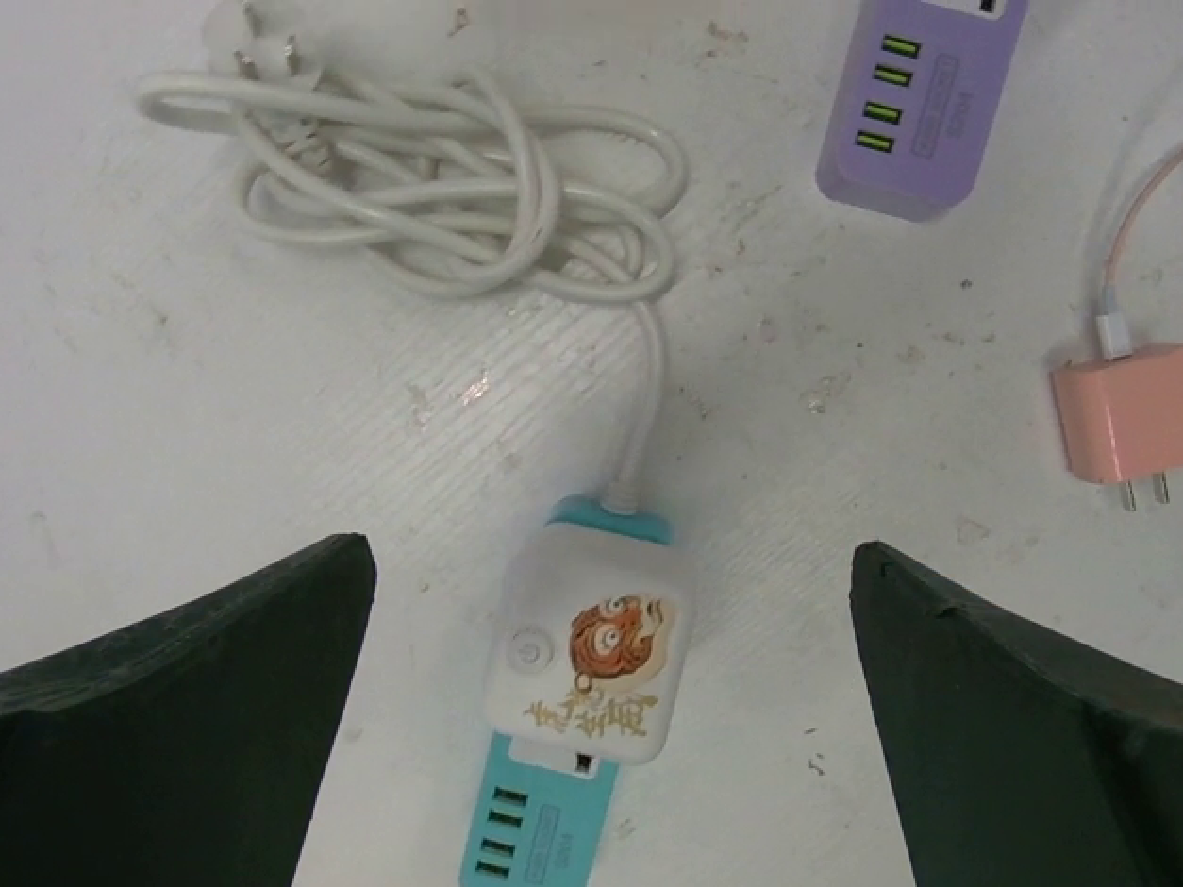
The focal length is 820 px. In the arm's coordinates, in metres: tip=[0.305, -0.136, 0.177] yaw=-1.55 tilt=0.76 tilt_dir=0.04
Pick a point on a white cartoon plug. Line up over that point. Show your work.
White cartoon plug: pixel (587, 661)
Spot straight below the gripper: (634, 454)
Error right in the picture ≈ -0.011 m
Error up in the picture ≈ -0.050 m
Picture right, in the arm's axes = (cos(yaw), sin(yaw)) = (cos(-1.55), sin(-1.55)) = (0.021, -1.000)
Picture up, in the arm's axes = (-sin(yaw), cos(yaw)) = (1.000, 0.021)
Move = error right × picture right + error up × picture up = -0.011 × (0.021, -1.000) + (-0.050) × (1.000, 0.021) = (-0.050, 0.010) m
Goal = tip + move = (0.305, -0.136) + (-0.050, 0.010) = (0.255, -0.126) m
Distance to move = √((-0.050)² + 0.010²) = 0.051 m
Lined up already (within 0.02 m)? 0.051 ≥ 0.02, so no
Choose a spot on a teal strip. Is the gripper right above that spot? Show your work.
Teal strip: pixel (531, 844)
Spot straight below the gripper: (634, 454)
Error right in the picture ≈ -0.038 m
Error up in the picture ≈ -0.146 m
Picture right, in the arm's axes = (cos(yaw), sin(yaw)) = (cos(-1.55), sin(-1.55)) = (0.021, -1.000)
Picture up, in the arm's axes = (-sin(yaw), cos(yaw)) = (1.000, 0.021)
Move = error right × picture right + error up × picture up = -0.038 × (0.021, -1.000) + (-0.146) × (1.000, 0.021) = (-0.147, 0.035) m
Goal = tip + move = (0.305, -0.136) + (-0.147, 0.035) = (0.158, -0.101) m
Distance to move = √((-0.147)² + 0.035²) = 0.151 m
Lined up (within 0.02 m)? 0.151 ≥ 0.02, so no
